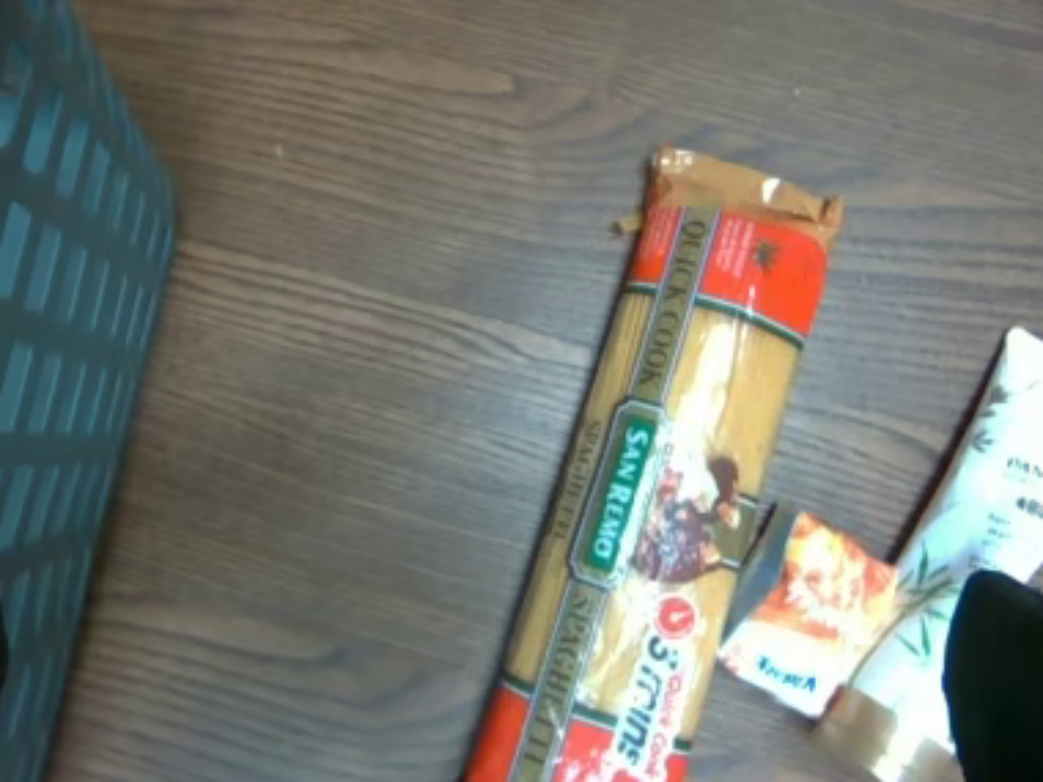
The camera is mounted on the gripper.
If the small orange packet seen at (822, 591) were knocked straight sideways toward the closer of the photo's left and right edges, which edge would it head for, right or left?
right
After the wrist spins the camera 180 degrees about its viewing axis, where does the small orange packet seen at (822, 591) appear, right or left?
left
